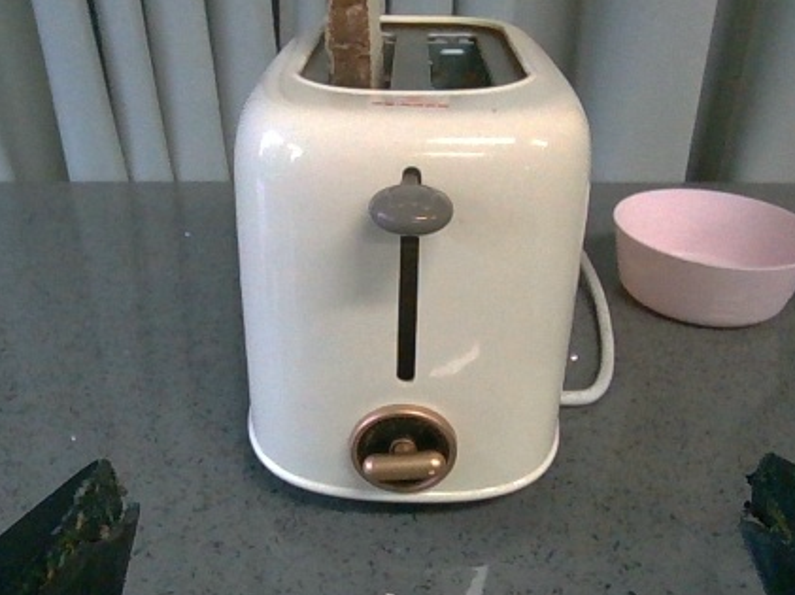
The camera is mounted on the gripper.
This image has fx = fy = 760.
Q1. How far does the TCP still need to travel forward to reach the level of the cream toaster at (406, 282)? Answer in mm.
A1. 138 mm

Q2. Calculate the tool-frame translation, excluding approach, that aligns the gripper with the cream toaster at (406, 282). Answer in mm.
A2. right: 8 mm; down: 45 mm

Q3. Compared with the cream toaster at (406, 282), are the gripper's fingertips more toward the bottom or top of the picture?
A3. bottom

